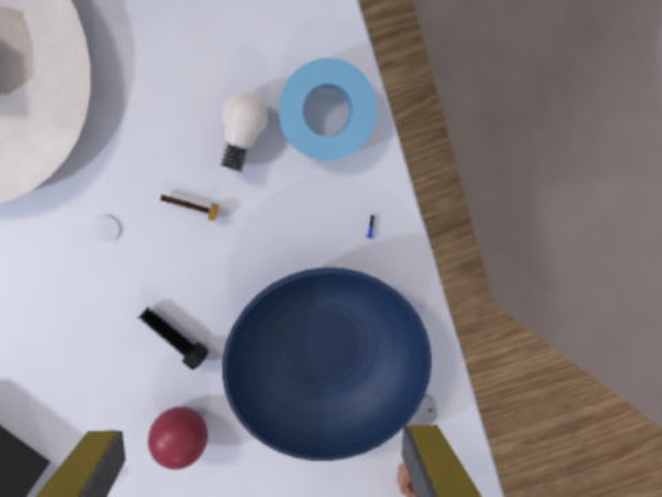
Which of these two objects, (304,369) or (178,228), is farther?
(304,369)

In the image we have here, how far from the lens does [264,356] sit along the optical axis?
1.082 feet

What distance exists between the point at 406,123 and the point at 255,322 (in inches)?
39.05

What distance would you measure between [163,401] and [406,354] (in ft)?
0.612

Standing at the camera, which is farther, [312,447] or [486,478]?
[486,478]

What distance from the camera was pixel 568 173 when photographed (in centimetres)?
77.8

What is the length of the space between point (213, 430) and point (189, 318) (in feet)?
0.311

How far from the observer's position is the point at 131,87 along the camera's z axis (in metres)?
0.283

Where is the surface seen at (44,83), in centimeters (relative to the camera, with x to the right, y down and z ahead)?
(-18.0, -10.3, 27.0)

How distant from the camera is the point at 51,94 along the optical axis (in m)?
0.269

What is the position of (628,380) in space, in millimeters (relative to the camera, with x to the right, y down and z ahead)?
(517, 231, 831)

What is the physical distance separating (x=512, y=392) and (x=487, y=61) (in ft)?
3.268

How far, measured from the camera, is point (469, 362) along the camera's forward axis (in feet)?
4.548

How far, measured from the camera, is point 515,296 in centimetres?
117.8

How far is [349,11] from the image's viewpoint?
0.952 ft

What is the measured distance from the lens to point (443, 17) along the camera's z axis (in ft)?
3.304

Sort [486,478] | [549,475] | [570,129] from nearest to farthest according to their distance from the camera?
[486,478]
[570,129]
[549,475]
